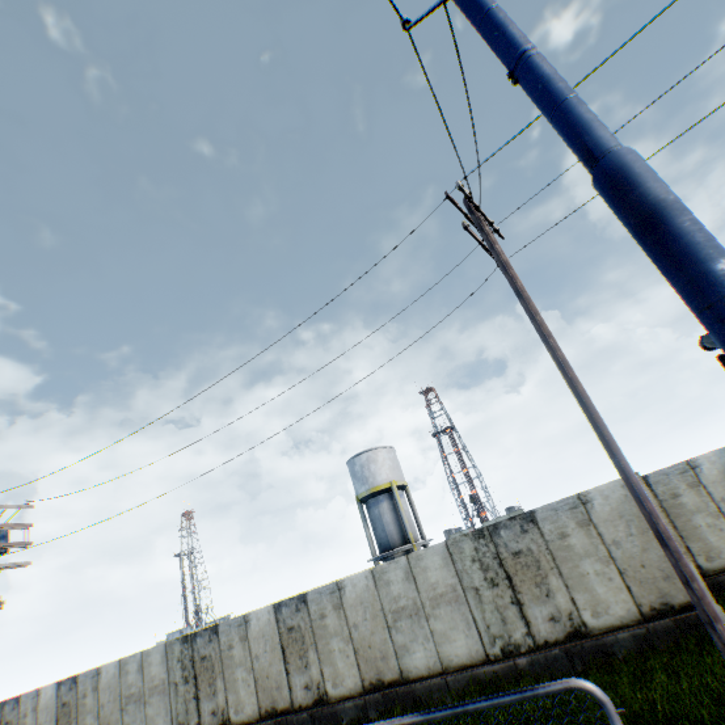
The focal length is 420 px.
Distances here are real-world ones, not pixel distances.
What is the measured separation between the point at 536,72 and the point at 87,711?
2250 centimetres

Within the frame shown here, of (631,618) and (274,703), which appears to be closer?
(631,618)

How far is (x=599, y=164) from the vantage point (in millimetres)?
2849

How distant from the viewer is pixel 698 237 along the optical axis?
2413 mm

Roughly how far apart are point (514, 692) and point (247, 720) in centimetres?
1358

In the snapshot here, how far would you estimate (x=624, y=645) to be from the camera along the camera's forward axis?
8.89 metres

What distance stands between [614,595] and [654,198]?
1009 cm

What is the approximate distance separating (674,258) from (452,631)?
11.1 meters

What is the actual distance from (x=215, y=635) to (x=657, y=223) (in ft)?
53.8

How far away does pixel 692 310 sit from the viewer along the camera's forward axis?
2.43 meters

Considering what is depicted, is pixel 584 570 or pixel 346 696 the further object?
pixel 346 696

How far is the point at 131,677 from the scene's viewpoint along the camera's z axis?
14.7 metres

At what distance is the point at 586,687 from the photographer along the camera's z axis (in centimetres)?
263

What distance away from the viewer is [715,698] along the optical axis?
5754mm

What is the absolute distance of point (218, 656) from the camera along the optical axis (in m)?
13.4

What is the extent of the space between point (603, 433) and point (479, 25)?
18.8ft

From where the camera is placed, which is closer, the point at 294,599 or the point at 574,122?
the point at 574,122

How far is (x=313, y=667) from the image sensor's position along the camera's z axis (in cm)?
1185

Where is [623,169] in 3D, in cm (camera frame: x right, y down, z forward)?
(168, -122, 274)

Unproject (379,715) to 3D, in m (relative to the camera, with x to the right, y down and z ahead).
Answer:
(0.45, 9.35, 10.60)

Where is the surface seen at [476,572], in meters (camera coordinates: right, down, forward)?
(3.01, 5.57, 10.73)

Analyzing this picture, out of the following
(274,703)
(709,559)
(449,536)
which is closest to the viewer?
(709,559)

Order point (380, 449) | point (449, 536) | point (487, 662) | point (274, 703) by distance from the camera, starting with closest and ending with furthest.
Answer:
point (487, 662)
point (274, 703)
point (380, 449)
point (449, 536)
